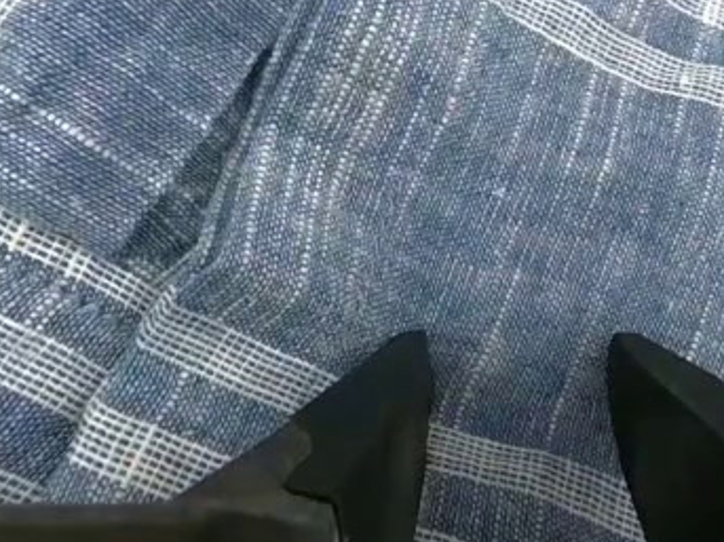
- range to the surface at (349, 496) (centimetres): 6.4
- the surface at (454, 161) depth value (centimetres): 11.6
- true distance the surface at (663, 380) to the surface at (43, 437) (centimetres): 8.8
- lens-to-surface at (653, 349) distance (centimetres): 9.4
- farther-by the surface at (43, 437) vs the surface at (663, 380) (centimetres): 2.5
